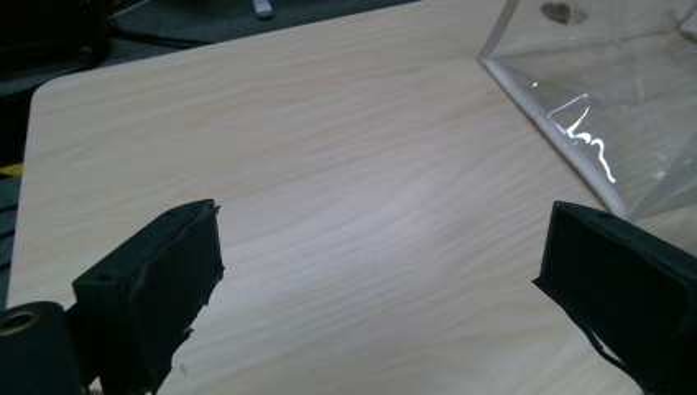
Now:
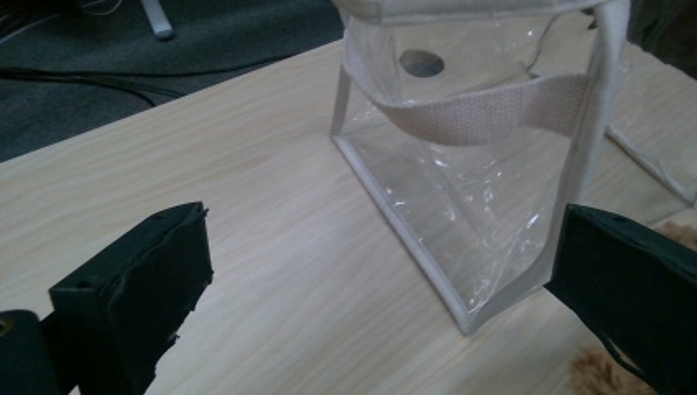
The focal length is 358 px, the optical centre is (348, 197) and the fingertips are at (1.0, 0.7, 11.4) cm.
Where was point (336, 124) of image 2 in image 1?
[488, 47]
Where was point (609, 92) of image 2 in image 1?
out of view
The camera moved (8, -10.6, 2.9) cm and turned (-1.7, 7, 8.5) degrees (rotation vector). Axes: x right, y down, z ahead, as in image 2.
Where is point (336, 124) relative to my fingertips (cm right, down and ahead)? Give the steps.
Same point in image 1: (488, 47)
Lens distortion: small
With the camera's turn undone = (488, 47) rotated by (1.7, -7, -8.5) degrees = (418, 24)
Shift in y = 24 - 124 = -100 px
Pixels from centre = 24 - 197 = -173 px
Depth = (focal length × move down - pixels from centre × move ahead) / shift = (358 × (-10.6) - (-173) × 2.9) / (-100) = (-3794.8 - (-501.7)) / (-100) = -3293.1 / (-100) = 32.9 cm
Right of the camera = (x - centre x) × depth / focal length = (336 - 348) × 32.9 / 358 = -1.1 cm
Down from the camera = (y - centre y) × depth / focal length = (124 - 197) × 32.9 / 358 = -6.7 cm
From the fingertips = (right, down, depth) - fingertips = (-1.1, -6.7, 32.9) - (1.0, 0.7, 11.4) = (-2.1, -7.4, 21.5) cm
Is that point where the fingertips would close? no
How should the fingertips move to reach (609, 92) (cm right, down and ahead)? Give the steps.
Same point in image 1: out of view, so can't triangulate
Depth by eye ≈ 12.4 cm
Right of the camera = (x - centre x) × depth / focal length = (609 - 348) × 12.4 / 358 = 9.0 cm
Down from the camera = (y - centre y) × depth / focal length = (92 - 197) × 12.4 / 358 = -3.6 cm
From the fingertips = (right, down, depth) - fingertips = (9.0, -3.6, 12.4) - (1.0, 0.7, 11.4) = (8.0, -4.3, 1.0) cm
Is that point where the fingertips would close? no
